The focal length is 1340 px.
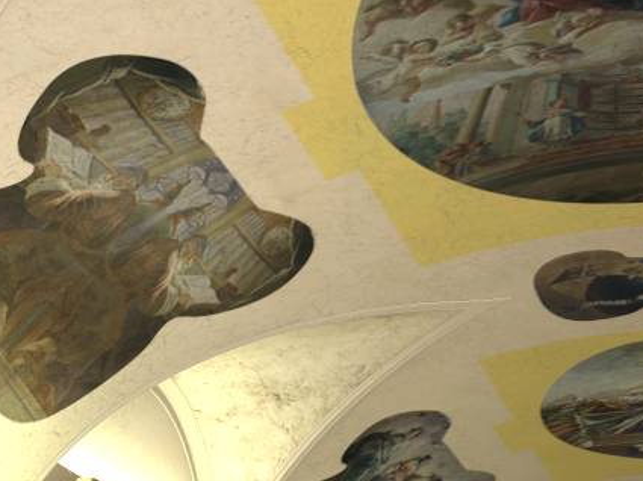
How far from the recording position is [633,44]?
10297mm

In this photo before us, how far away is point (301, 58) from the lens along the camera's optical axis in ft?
33.7

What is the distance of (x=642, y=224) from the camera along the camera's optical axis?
12.8 meters

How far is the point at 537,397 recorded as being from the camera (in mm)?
16790

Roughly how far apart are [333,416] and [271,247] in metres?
3.86

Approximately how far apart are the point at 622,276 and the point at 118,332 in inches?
203

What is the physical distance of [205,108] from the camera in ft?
34.4

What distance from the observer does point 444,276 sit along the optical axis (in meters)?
13.7

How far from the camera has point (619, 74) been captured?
1067 cm

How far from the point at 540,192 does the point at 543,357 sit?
3.86m

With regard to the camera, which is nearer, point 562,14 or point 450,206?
point 562,14

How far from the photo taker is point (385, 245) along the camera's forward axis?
42.4ft

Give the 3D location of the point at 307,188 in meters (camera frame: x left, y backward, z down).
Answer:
(0.13, -11.79, -0.45)

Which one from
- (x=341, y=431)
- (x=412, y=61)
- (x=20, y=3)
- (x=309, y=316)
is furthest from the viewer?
(x=341, y=431)

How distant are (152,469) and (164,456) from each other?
35cm

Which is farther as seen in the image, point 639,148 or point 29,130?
point 639,148

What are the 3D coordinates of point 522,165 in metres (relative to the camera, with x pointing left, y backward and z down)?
(-1.71, -11.94, -0.63)

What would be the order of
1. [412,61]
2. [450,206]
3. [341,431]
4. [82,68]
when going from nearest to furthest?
[82,68] → [412,61] → [450,206] → [341,431]

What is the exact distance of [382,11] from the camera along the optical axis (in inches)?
392

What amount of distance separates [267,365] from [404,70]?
18.0 feet

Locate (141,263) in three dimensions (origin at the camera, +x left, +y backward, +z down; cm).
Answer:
(158, -1174, 20)

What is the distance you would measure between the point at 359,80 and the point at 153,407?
241 inches
